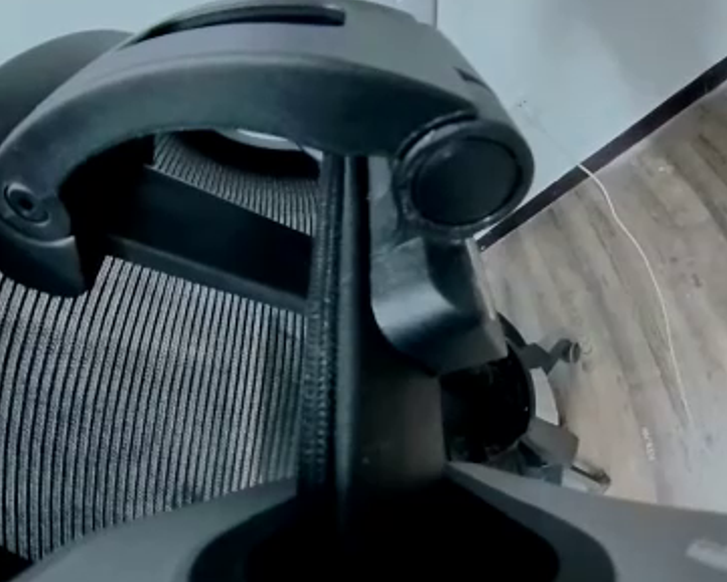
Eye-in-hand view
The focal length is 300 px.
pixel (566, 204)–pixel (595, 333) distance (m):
0.468
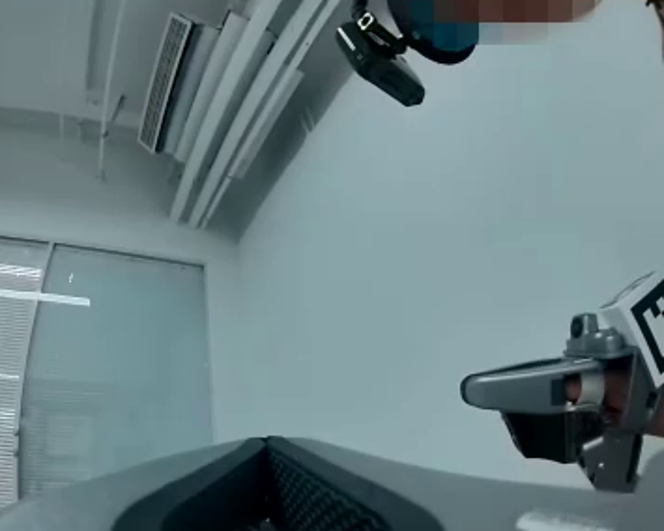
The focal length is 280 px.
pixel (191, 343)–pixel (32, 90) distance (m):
2.279
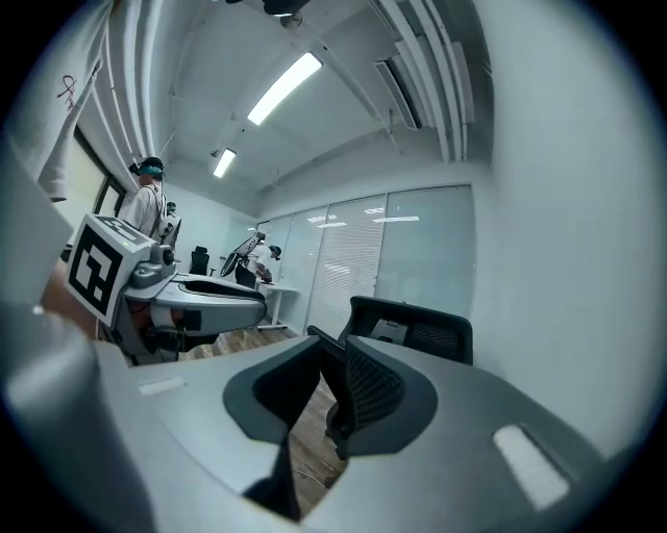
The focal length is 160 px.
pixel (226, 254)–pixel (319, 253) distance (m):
3.055
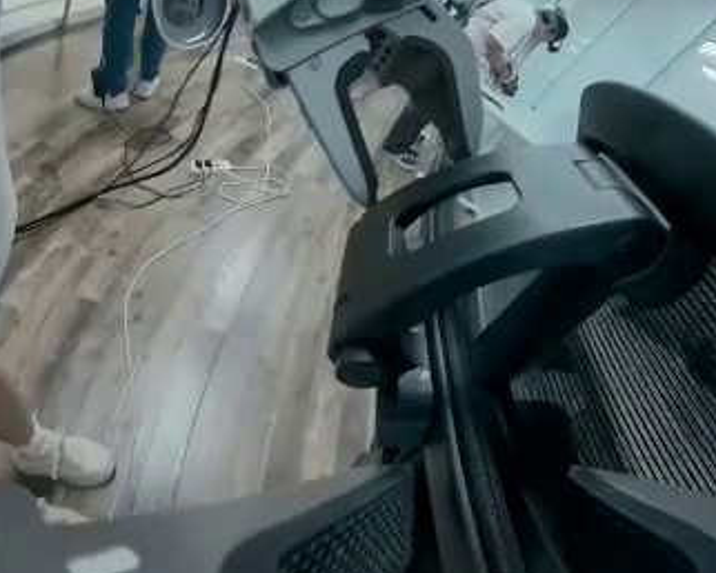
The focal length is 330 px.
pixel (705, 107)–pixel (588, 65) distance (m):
1.302
